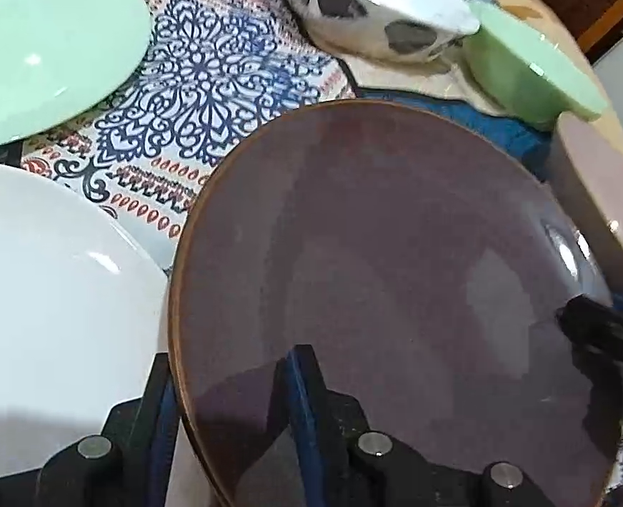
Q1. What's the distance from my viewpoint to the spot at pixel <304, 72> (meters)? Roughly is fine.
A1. approximately 0.21 meters

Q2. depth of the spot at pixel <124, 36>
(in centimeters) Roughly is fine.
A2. approximately 20 centimeters

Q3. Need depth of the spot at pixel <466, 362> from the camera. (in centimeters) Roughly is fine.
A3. approximately 16 centimeters

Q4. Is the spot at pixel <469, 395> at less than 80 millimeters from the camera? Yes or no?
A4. no

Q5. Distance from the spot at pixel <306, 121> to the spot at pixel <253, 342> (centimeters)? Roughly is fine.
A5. approximately 9 centimeters

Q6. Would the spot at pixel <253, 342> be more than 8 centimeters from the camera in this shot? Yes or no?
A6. yes

